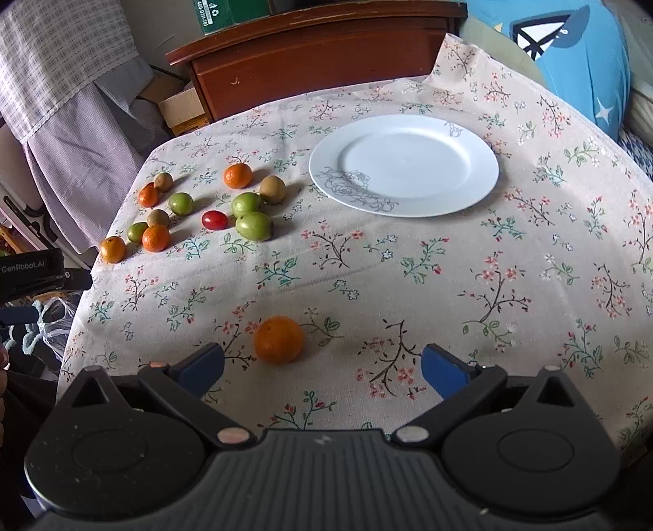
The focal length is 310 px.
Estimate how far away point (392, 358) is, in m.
0.187
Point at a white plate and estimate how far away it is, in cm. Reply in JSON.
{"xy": [398, 164], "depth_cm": 30.5}
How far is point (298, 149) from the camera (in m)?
0.367
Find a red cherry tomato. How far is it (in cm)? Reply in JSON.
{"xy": [214, 220], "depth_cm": 29.2}
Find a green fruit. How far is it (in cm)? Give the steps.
Location: (252, 225)
Endpoints: (254, 211), (254, 240)
Apparent size = 240 − 211 = 29 px
True size ≈ 2.6 cm
Depth = focal length × true size ÷ apparent size = 310 × 2.6 ÷ 29 = 27.8 cm
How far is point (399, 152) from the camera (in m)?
0.320
